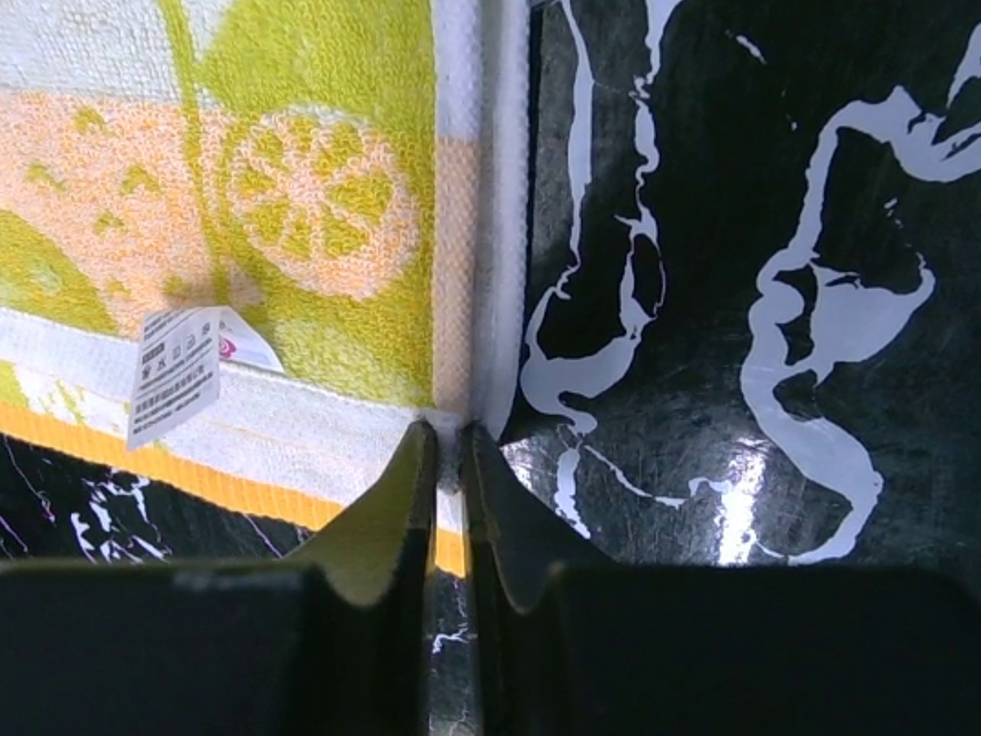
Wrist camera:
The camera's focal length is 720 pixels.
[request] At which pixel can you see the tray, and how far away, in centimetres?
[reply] I'd need a view that shows the tray, and this one doesn't.
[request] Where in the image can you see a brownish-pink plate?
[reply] I don't see a brownish-pink plate.
